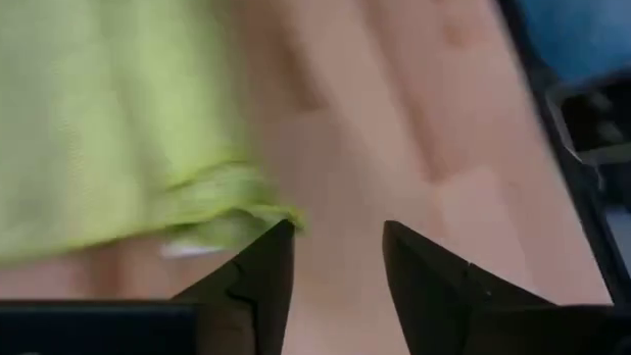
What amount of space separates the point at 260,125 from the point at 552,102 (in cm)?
19.0

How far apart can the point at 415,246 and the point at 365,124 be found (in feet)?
0.31

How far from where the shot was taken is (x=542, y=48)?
8.56 inches

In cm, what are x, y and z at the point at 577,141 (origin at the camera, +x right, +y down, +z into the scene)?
(17.1, -2.4, 21.3)

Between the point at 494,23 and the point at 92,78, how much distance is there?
224mm

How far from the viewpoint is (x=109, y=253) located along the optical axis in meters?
0.13

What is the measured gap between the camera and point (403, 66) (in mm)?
182

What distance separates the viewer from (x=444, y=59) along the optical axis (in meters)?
0.19

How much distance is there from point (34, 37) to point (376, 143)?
15.3cm

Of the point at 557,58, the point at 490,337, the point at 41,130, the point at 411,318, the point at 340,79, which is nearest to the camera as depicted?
the point at 490,337

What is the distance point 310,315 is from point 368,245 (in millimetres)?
42

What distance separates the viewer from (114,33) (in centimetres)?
13.7

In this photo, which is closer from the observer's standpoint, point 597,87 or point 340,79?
point 340,79

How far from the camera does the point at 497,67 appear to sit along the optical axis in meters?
0.20

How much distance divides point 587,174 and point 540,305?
0.21 metres

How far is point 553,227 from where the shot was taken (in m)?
0.20

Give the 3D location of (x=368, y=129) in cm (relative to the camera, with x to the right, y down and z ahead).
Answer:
(2.7, -2.5, 16.9)

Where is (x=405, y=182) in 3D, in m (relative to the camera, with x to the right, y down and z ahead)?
(0.047, 0.002, 0.171)

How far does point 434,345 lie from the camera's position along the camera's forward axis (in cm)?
7.2

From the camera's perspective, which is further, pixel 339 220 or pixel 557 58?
pixel 557 58

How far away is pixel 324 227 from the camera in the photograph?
15.4 cm

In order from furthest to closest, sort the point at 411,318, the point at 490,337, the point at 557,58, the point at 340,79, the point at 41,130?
1. the point at 557,58
2. the point at 340,79
3. the point at 41,130
4. the point at 411,318
5. the point at 490,337

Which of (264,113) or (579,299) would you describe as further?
(579,299)
